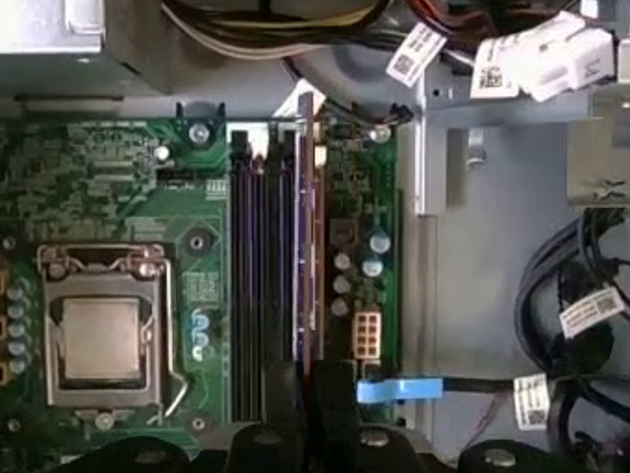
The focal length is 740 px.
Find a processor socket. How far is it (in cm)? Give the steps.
Position in the image: (110, 306)
Edges: (105, 245), (105, 409)
Apparent size = 409 − 245 = 164 px
Real size ≈ 6.6 cm
Depth = focal length × real size ÷ apparent size = 740 × 6.6 ÷ 164 = 29.8 cm
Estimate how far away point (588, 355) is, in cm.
28.5
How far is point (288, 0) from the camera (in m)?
0.298
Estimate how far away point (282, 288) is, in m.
0.289
